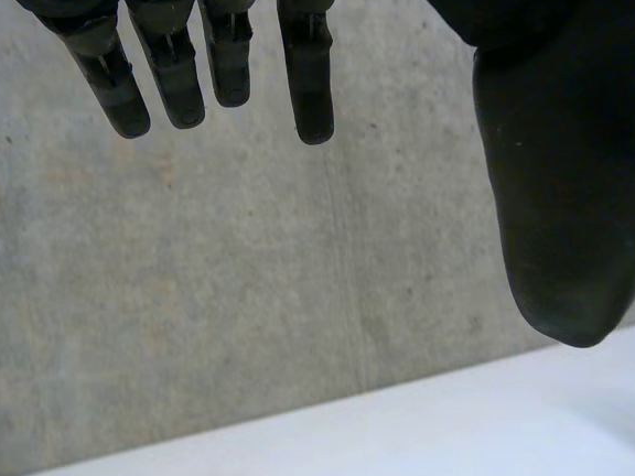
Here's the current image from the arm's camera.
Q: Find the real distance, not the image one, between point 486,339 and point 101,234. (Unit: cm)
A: roughly 64.2 centimeters
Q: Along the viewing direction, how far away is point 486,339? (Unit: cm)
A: roughly 74.8 centimeters
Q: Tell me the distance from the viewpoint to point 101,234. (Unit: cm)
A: roughly 61.1 centimeters
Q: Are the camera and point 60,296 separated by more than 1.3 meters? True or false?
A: false
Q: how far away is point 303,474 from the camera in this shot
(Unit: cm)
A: roughly 50.9 centimeters
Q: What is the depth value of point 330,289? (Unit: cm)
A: roughly 68.5 centimeters
